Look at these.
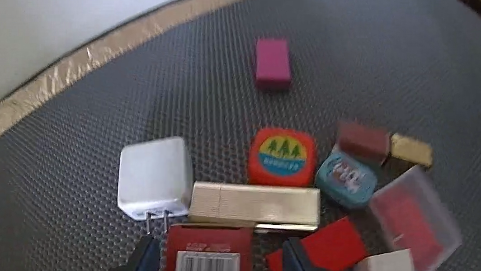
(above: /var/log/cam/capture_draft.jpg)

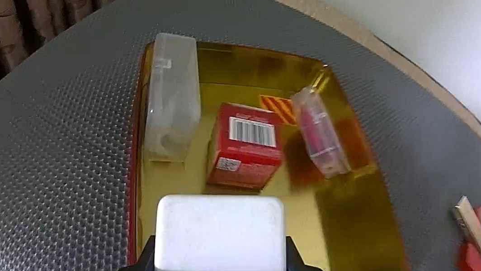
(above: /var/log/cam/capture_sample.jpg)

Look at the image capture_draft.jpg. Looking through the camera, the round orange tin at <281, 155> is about 189 mm away.
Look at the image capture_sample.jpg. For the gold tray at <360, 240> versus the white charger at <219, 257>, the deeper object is the gold tray.
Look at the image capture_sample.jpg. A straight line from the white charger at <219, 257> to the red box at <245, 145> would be 100 mm long.
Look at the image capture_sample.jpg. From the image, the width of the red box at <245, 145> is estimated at 45 mm.
